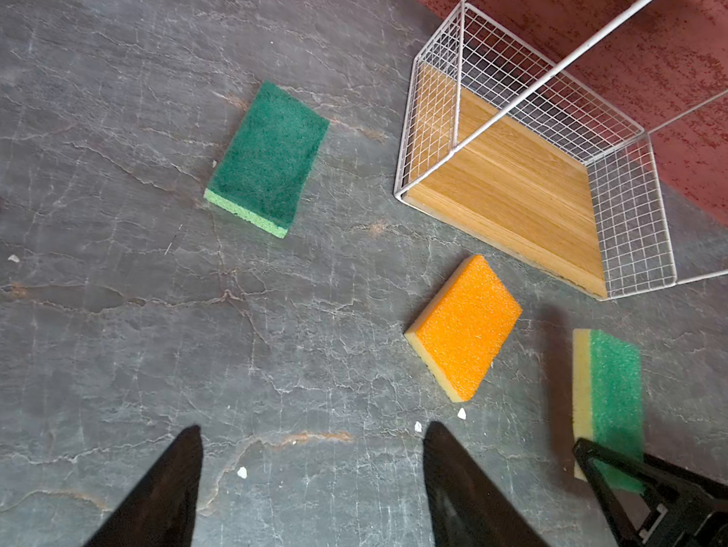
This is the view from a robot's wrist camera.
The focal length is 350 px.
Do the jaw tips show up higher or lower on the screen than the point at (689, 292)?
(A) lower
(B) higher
A
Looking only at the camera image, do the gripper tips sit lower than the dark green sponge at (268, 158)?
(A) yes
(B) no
A
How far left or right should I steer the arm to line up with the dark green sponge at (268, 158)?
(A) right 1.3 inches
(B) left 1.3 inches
B
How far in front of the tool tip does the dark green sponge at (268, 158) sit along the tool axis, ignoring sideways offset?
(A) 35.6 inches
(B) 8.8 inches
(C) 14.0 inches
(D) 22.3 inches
B
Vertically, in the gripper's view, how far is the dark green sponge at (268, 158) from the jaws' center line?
up 0.6 inches
